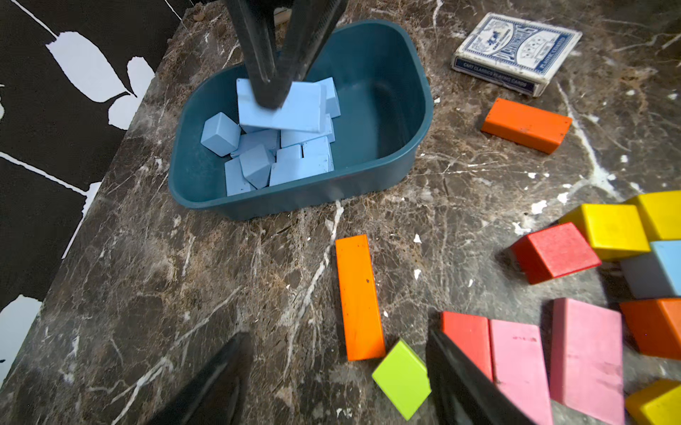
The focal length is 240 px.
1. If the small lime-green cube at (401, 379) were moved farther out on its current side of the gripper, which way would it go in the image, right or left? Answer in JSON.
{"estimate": "right"}
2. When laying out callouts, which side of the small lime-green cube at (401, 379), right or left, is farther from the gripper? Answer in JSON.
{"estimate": "right"}
